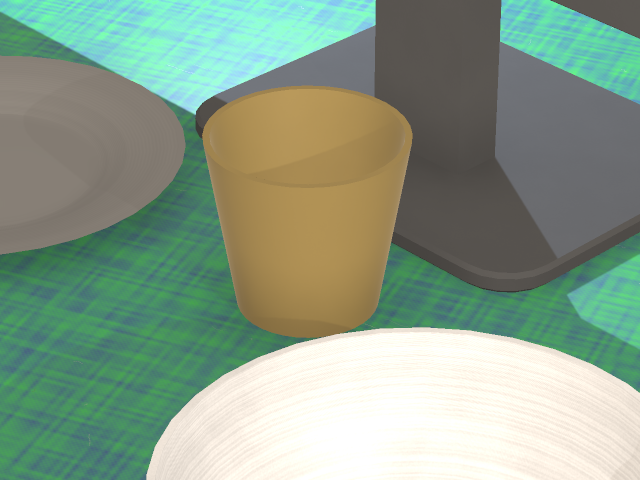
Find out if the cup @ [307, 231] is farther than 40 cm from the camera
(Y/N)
Y

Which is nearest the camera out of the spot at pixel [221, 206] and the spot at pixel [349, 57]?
spot at pixel [221, 206]

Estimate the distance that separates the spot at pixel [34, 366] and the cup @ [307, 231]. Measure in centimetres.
12.8

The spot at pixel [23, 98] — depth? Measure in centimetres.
122.2

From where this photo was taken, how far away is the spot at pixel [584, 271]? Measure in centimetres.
110.3

